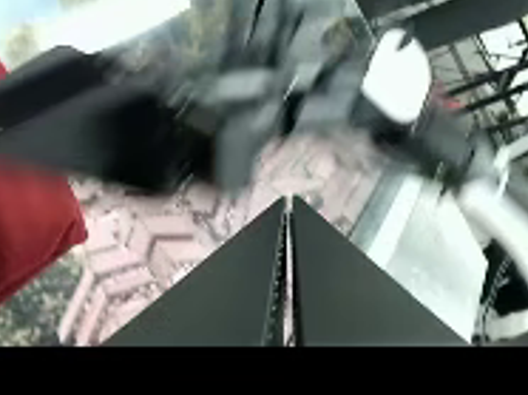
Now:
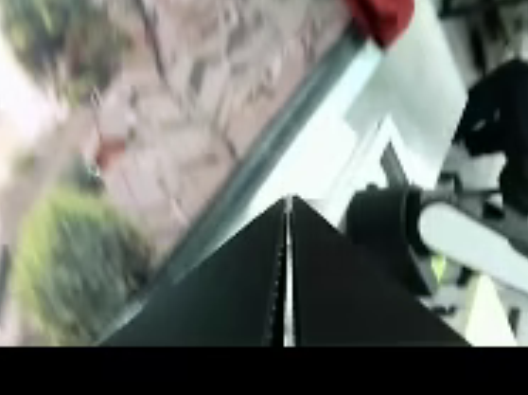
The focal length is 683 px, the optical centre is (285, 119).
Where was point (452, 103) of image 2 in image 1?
[473, 268]
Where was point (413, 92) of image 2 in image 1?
[433, 262]
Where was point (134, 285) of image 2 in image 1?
out of view
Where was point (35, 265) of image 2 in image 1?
out of view
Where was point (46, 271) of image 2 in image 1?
out of view
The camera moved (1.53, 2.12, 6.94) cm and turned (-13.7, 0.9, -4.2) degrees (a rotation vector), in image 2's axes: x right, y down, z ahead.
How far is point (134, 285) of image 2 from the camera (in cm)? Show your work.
Match in image 1: out of view, so can't triangulate
Estimated depth ≈ 53.3 cm
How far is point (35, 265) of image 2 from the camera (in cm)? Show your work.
Match in image 1: out of view, so can't triangulate
Estimated depth ≈ 46.3 cm
